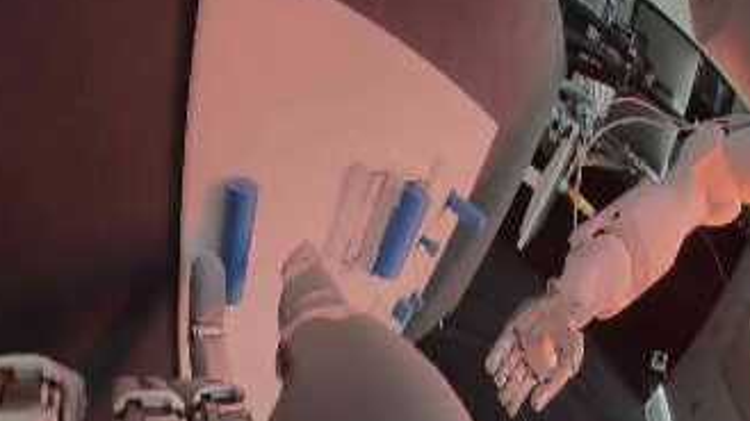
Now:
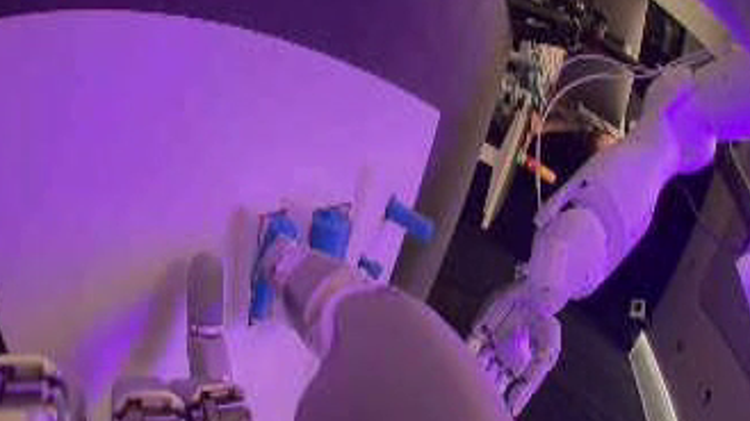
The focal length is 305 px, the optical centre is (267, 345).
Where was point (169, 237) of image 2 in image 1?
[307, 169]
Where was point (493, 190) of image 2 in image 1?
[532, 211]
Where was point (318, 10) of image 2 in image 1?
[425, 24]
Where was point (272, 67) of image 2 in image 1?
[391, 61]
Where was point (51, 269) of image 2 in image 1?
[227, 161]
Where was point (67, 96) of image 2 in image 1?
[271, 35]
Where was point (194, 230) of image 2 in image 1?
[323, 170]
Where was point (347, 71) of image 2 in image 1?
[436, 76]
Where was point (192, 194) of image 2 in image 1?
[327, 140]
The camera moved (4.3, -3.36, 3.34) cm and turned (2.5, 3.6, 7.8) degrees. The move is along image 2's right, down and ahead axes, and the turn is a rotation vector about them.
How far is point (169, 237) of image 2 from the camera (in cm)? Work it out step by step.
Match in image 1: (307, 169)
Lens distortion: too large to triangulate
Depth by eye ~ 12.3 cm
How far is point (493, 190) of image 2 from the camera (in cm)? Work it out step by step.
Match in image 1: (532, 211)
Lens distortion: too large to triangulate
Depth by eye ~ 118.3 cm
